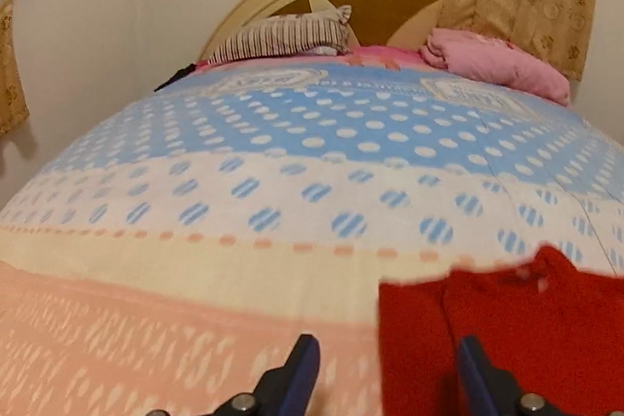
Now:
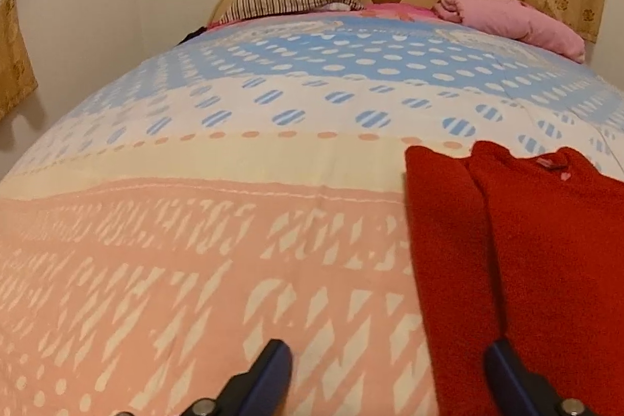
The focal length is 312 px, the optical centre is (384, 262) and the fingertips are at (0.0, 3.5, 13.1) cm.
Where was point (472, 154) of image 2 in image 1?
[447, 282]
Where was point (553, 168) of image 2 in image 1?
[531, 279]
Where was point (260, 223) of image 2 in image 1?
[241, 360]
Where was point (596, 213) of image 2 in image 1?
[571, 330]
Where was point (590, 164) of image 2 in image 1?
[569, 262]
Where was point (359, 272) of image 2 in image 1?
out of view
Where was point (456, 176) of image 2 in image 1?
[427, 317]
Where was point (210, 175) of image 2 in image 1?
[190, 294]
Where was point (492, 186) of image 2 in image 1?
[465, 322]
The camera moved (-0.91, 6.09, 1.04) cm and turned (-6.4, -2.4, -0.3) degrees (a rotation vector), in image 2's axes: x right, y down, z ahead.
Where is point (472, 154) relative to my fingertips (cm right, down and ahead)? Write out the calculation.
Same point in image 1: (447, 282)
Lens distortion: too large to triangulate
Depth by eye ≈ 19.3 cm
Right of the camera ≈ 5.8 cm
Down from the camera ≈ -7.1 cm
Offset = (right, down, depth) − fingertips = (5.8, -7.1, 19.3) − (0.0, 3.5, 13.1) = (5.8, -10.6, 6.2) cm
Between the fingers? no
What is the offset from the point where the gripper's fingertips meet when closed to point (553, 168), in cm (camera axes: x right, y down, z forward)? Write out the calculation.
Same point in image 1: (531, 279)
Lens distortion: too large to triangulate
Depth by eye ≈ 20.9 cm
Right of the camera ≈ 13.1 cm
Down from the camera ≈ -7.3 cm
Offset = (right, down, depth) − fingertips = (13.1, -7.3, 20.9) − (0.0, 3.5, 13.1) = (13.1, -10.8, 7.8) cm
Between the fingers? no
